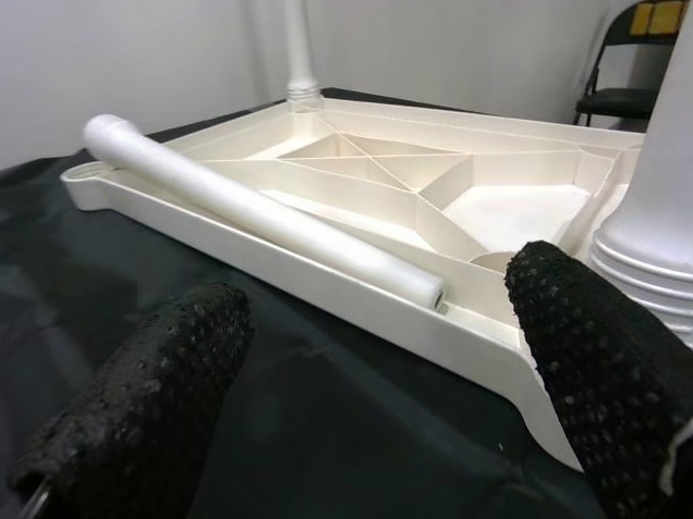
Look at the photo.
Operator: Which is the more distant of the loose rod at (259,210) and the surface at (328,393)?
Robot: loose rod at (259,210)
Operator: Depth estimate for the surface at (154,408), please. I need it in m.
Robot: 0.061
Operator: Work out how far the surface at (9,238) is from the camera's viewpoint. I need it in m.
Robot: 0.359
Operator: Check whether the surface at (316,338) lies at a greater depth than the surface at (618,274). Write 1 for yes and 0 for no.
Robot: 1
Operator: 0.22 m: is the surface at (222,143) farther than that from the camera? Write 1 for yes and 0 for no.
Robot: 1
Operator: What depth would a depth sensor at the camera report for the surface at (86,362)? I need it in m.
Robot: 0.244
